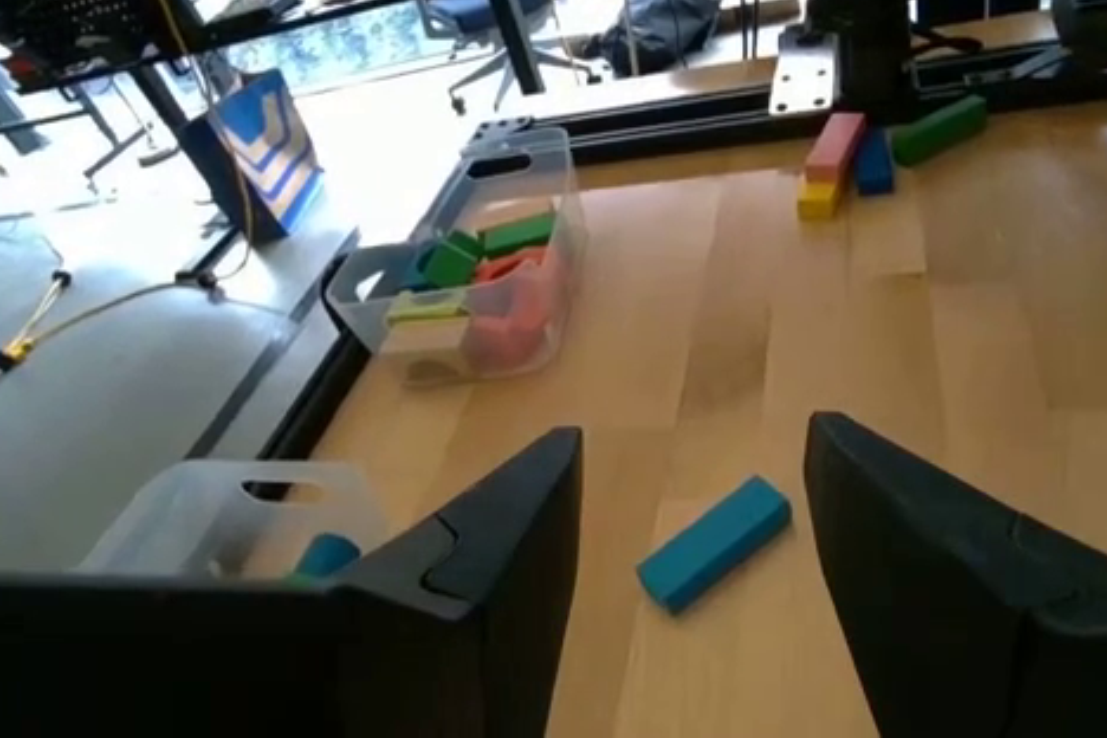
What's the grasp width for the blue block? 2.7 centimetres.
What's the camera's distance to the blue block? 35.2 centimetres.
Figure out the length of the blue block. 7.9 centimetres.
